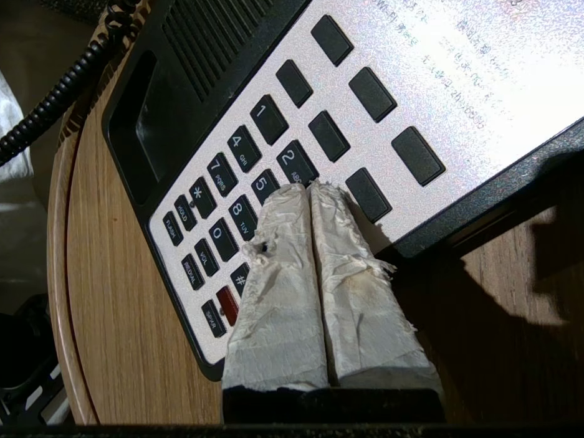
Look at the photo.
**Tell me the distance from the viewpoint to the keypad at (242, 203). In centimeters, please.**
About 15.5cm.

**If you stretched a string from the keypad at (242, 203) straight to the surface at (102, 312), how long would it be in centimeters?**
Looks like 17.4cm.

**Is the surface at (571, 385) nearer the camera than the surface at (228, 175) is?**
yes

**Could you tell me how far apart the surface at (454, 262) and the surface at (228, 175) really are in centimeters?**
They're about 9.1cm apart.

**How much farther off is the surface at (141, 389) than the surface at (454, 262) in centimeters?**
Around 10.0cm deeper.

